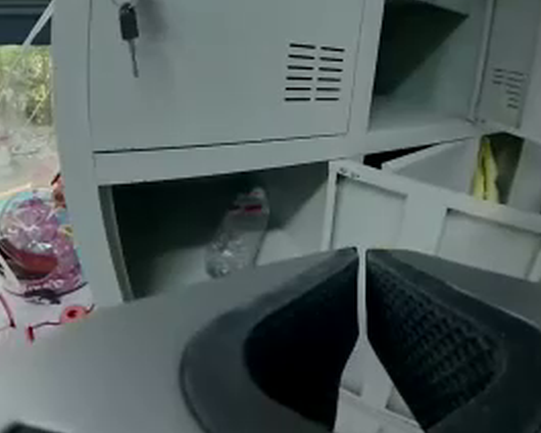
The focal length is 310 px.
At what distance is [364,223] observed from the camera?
0.384 metres

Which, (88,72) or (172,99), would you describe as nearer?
(88,72)

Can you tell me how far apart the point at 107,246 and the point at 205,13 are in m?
0.235

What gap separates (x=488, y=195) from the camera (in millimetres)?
704

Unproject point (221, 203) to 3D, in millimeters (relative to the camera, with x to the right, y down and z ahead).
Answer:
(-102, -26, 679)

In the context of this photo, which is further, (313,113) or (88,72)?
(313,113)

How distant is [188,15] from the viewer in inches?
8.81

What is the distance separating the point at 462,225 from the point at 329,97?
20.4 centimetres

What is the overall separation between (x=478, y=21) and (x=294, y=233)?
50.3 cm

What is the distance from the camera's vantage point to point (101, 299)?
13.42 inches

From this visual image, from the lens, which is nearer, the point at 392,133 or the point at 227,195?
the point at 392,133

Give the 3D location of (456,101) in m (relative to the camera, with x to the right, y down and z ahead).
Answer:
(0.339, -0.198, 0.469)

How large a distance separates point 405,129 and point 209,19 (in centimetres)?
29.4

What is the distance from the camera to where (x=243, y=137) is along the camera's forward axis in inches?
11.96

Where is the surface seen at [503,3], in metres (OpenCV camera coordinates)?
(0.368, -0.325, 0.315)

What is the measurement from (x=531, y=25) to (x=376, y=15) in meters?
0.277

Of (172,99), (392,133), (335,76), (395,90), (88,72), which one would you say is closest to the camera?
(88,72)

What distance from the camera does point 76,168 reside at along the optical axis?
10.33 inches

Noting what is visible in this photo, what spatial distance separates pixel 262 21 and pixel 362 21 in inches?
4.68

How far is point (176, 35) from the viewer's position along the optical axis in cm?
23.0

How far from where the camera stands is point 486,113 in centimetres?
41.5

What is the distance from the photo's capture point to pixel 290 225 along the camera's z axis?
1.876 feet

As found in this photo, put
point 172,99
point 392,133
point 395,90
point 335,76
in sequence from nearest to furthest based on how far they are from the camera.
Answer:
point 172,99, point 335,76, point 392,133, point 395,90
